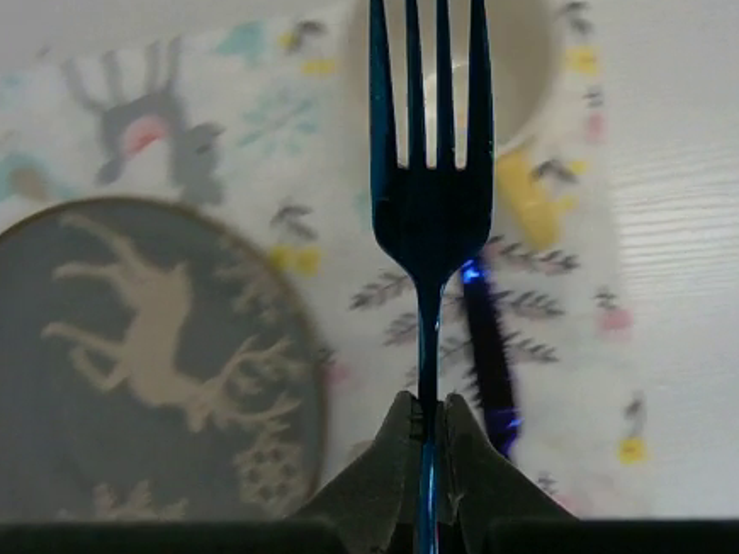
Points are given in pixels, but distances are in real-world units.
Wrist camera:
Q1. Tell me the distance between point (282, 294) and point (158, 330). A rough figure will do.
A1. approximately 7 cm

Q2. Depth estimate for point (282, 294), please. A rough figure will do.
A2. approximately 33 cm

Q3. Tell me the distance from the viewpoint to point (158, 330). A rough figure will do.
A3. approximately 35 cm

Q4. Quick one: depth of point (296, 473)? A rough figure will do.
A4. approximately 33 cm

Q5. Calculate the distance from point (564, 163) to point (296, 473). A rough figure will do.
A5. approximately 20 cm

Q6. point (68, 367) further than 20 cm from cam
(Y/N)
A6. Y

